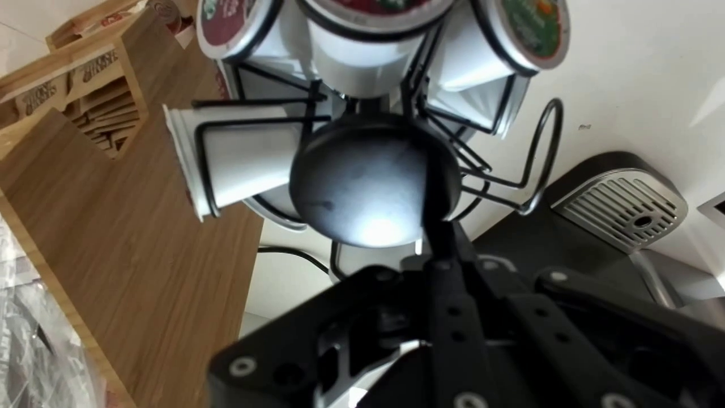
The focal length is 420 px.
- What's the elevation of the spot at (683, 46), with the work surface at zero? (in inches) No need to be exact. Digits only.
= 0
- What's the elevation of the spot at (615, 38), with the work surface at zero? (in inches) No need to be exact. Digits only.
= 0
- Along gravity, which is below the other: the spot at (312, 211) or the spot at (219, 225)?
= spot at (219, 225)
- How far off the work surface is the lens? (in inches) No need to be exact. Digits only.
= 18
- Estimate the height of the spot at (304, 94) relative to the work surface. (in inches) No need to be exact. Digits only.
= 12
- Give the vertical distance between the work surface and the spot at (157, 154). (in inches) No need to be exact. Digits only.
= 9
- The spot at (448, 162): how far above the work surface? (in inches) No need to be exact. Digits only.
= 13
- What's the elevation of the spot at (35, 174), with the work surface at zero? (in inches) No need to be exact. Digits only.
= 12
